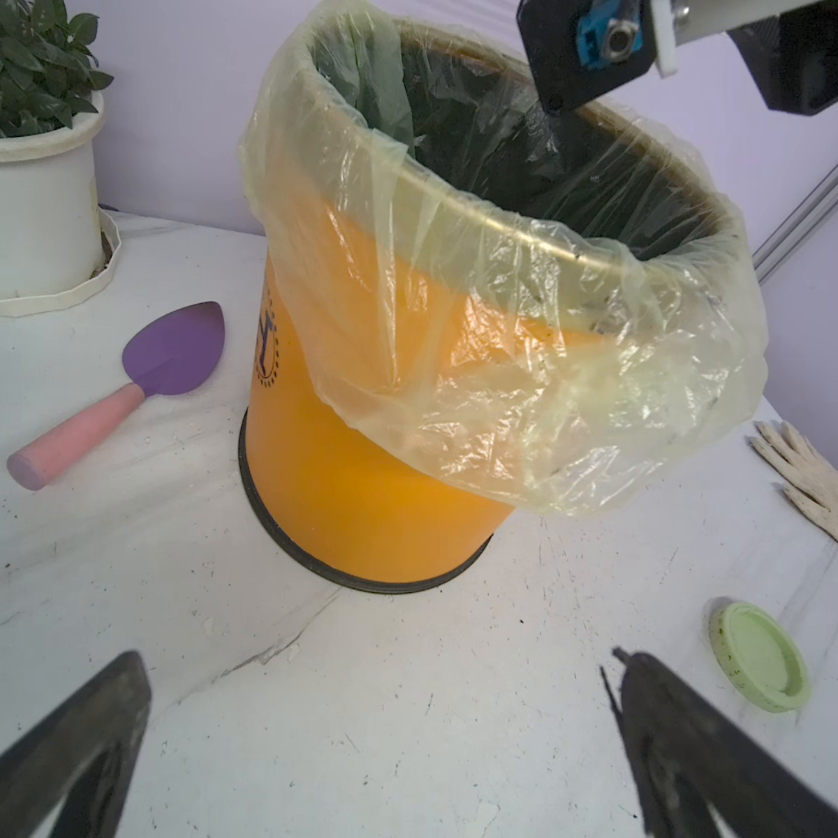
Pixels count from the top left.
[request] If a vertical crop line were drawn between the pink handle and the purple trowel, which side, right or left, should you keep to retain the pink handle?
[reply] left
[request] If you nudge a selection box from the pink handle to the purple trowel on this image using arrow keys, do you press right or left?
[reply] right
